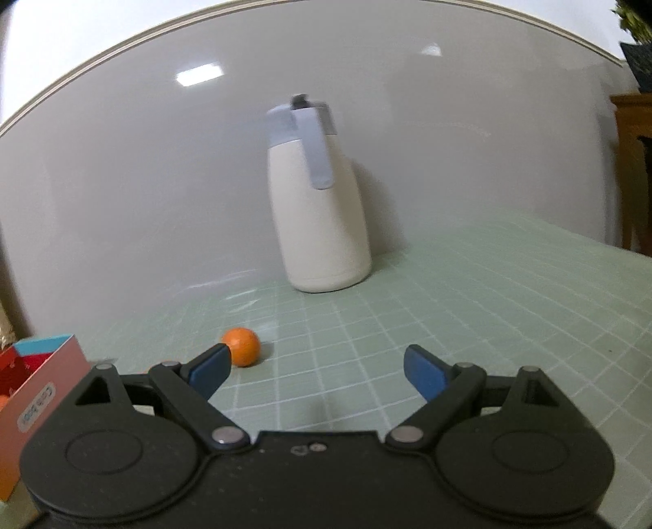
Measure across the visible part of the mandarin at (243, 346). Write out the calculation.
Actual span ≈ 3.9 cm
Edges: (234, 328), (252, 365)
Span in the image = √((252 − 234)² + (365 − 328)²) = 41 px
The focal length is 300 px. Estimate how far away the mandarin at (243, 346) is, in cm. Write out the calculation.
Depth = focal length × actual span / span in the image = 300 × 3.9 / 41 = 28.5 cm
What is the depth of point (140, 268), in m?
0.499
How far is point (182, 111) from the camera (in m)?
0.431
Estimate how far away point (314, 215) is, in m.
0.373
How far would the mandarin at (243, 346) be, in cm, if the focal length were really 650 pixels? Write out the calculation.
Depth = focal length × actual span / span in the image = 650 × 3.9 / 41 = 61.8 cm
